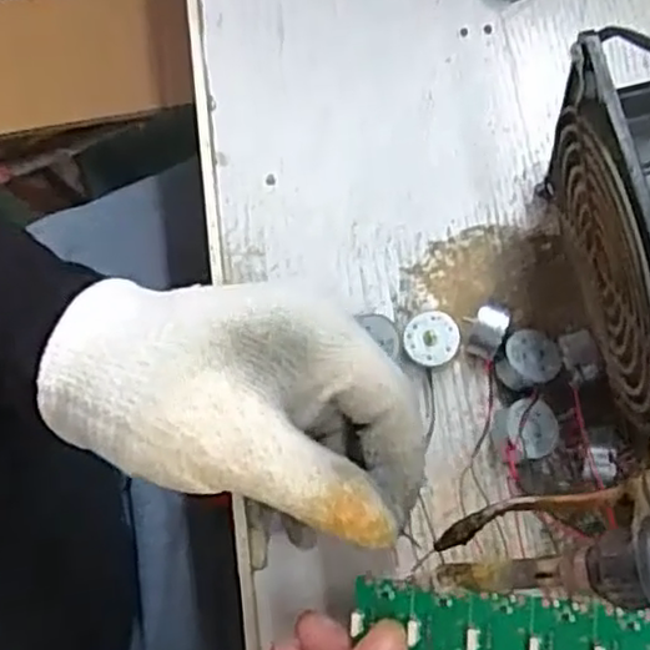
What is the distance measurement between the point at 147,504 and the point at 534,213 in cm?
26.2

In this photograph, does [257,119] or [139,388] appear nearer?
[139,388]

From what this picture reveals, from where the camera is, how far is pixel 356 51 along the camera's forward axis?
36.8 centimetres

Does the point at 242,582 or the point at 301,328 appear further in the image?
the point at 242,582

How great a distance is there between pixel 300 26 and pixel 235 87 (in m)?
0.043

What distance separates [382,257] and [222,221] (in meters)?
0.073

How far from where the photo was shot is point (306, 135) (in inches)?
14.36

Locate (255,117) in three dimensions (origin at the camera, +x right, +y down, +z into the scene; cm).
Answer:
(-3.1, -9.6, 36.9)

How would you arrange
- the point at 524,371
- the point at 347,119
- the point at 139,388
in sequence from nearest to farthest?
the point at 139,388, the point at 524,371, the point at 347,119

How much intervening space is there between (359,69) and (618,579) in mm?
263

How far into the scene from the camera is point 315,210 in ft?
1.161

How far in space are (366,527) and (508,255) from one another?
0.460 ft

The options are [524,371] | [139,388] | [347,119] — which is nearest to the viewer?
[139,388]

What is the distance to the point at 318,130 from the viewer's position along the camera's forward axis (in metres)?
0.365

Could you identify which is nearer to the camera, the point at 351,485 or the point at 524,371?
the point at 351,485

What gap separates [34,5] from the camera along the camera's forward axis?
0.584 metres

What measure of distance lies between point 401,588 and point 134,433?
100 millimetres

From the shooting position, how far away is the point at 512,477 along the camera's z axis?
0.315m

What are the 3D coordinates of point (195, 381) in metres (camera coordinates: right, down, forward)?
(-0.038, 0.017, 0.248)

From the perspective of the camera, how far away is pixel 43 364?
256 mm

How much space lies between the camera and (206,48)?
1.246 ft

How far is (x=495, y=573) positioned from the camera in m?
0.221

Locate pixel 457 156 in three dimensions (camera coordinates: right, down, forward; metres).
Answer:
(0.060, -0.077, 0.350)
